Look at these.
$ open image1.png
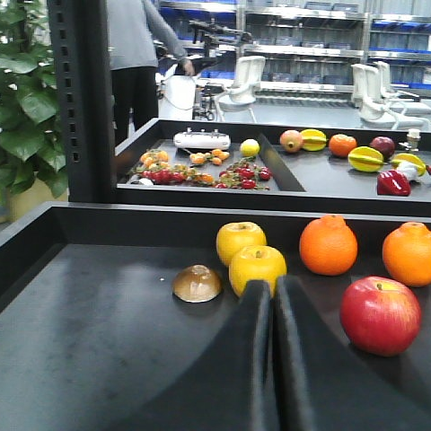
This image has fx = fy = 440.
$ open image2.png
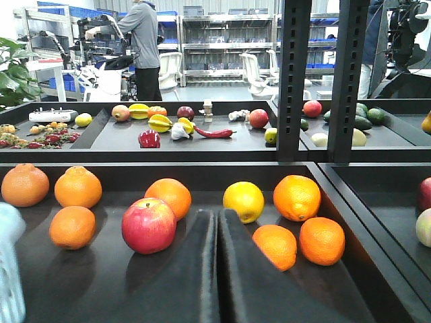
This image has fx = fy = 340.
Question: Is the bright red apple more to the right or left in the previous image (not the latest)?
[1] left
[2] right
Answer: 2

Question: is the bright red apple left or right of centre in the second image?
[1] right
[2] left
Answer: 2

